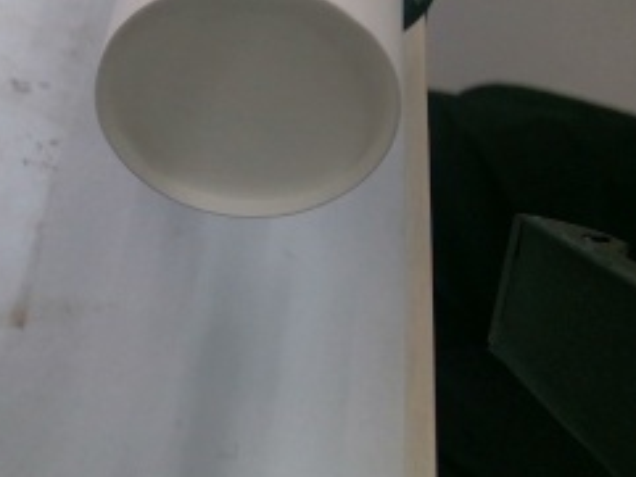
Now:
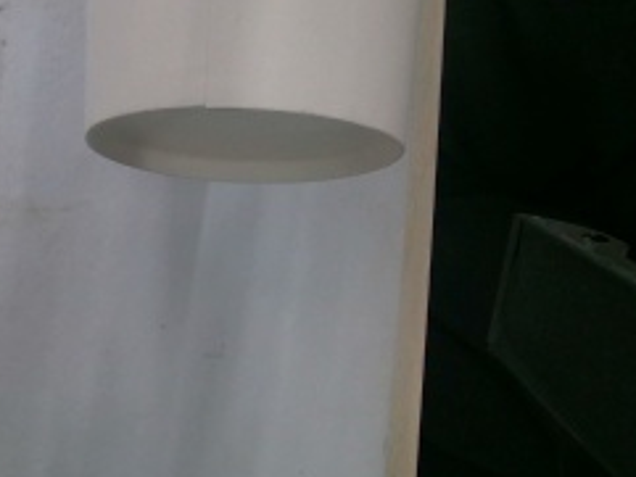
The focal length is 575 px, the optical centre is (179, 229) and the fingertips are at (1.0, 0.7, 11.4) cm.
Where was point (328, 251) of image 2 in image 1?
[337, 359]
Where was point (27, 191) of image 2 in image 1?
[64, 291]
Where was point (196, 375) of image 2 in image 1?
[210, 473]
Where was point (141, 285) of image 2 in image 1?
[161, 382]
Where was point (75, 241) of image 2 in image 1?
[103, 338]
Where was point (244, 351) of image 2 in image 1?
[257, 451]
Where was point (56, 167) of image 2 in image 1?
[91, 271]
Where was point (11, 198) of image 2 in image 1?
[49, 297]
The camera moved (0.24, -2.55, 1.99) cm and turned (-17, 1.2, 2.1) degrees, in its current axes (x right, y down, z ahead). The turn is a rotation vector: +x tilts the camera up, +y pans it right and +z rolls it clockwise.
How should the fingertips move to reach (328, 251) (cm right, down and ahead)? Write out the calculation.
Same point in image 1: (337, 359)
Lens distortion: small
With the camera's turn undone = (337, 359) rotated by (17, -1.2, -2.1) degrees = (322, 180)
Shift in y = 180 - 251 = -71 px
Pixels from centre = 180 - 229 = -49 px
Depth = (focal length * move down - pixels from centre * move ahead) / shift = (575 * (-2.55) - (-49) * 1.99) / (-71) = (-1466.25 - (-97.51)) / (-71) = -1368.74 / (-71) = 19.3 cm
Right of the camera = (x - centre x) * depth / focal length = (328 - 179) * 19.3 / 575 = 5.0 cm
Down from the camera = (y - centre y) * depth / focal length = (251 - 229) * 19.3 / 575 = 0.7 cm
Offset = (right, down, depth) - fingertips = (5.0, 0.7, 19.3) - (1.0, 0.7, 11.4) = (4.0, 0.0, 7.9) cm
Would closing now pinch that exact spot? no
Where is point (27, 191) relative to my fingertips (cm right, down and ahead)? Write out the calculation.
Same point in image 1: (64, 291)
Lens distortion: small
With the camera's turn undone = (64, 291) rotated by (17, -1.2, -2.1) degrees = (49, 123)
Shift in y = 123 - 191 = -68 px
Pixels from centre = 123 - 229 = -106 px
Depth = (focal length * move down - pixels from centre * move ahead) / shift = (575 * (-2.55) - (-106) * 1.99) / (-68) = (-1466.25 - (-210.94)) / (-68) = -1255.31 / (-68) = 18.5 cm
Right of the camera = (x - centre x) * depth / focal length = (27 - 179) * 18.5 / 575 = -4.9 cm
Down from the camera = (y - centre y) * depth / focal length = (191 - 229) * 18.5 / 575 = -1.2 cm
Offset = (right, down, depth) - fingertips = (-4.9, -1.2, 18.5) - (1.0, 0.7, 11.4) = (-5.9, -1.9, 7.1) cm
Would closing now pinch that exact spot? no
